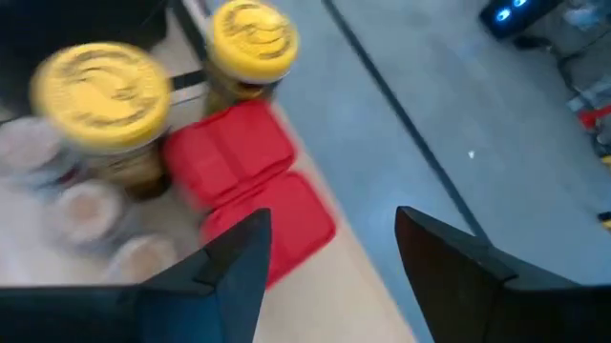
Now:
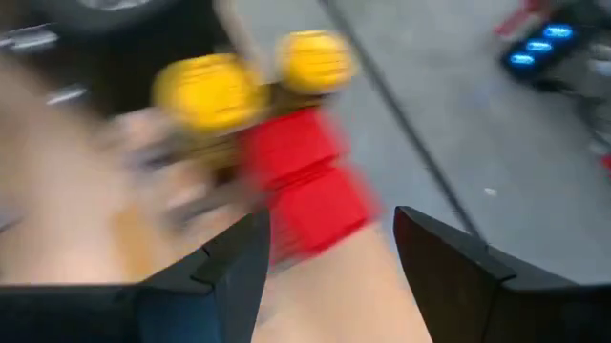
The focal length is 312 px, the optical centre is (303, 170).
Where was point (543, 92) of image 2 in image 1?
[523, 50]
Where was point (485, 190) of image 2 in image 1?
[468, 153]
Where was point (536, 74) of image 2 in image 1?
[516, 31]
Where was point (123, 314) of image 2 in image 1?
on the gripper
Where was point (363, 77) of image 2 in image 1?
[340, 43]
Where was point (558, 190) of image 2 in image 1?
[538, 148]
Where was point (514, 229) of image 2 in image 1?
[495, 190]
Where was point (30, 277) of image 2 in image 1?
out of view
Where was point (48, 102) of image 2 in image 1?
out of view
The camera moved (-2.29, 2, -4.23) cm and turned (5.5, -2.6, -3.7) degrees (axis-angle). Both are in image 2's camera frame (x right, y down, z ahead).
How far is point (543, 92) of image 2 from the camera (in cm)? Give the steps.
In image 1: (523, 50)
Lens distortion: small
With the camera's turn undone = (523, 50) rotated by (-5.5, 2.6, 3.7) degrees = (544, 95)
Disparity in y = 95 − 92 = 3 px, too small to triangulate
Depth by eye ≈ 225.4 cm
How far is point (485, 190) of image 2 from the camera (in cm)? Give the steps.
In image 1: (468, 153)
Lens distortion: small
With the camera's turn undone = (468, 153) rotated by (-5.5, 2.6, 3.7) degrees = (487, 194)
Disparity in y = 194 − 190 = 4 px, too small to triangulate
Depth by eye ≈ 167.4 cm
